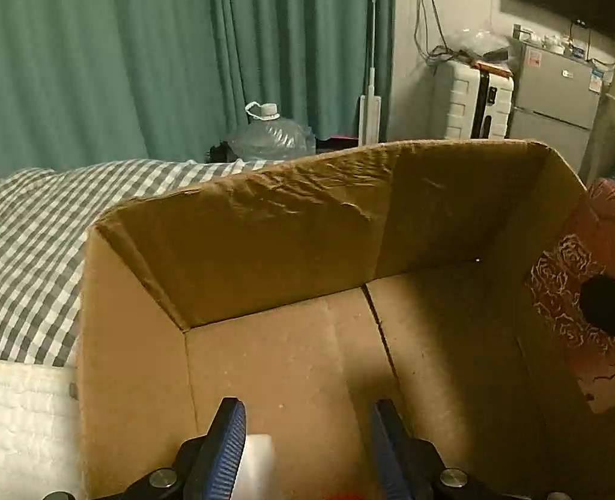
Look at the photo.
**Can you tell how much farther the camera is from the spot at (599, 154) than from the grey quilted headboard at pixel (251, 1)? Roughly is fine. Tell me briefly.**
The camera can't see the grey quilted headboard from here.

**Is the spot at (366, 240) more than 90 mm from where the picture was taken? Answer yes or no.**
yes

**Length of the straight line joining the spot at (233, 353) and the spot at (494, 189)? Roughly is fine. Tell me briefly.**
Roughly 171 mm.

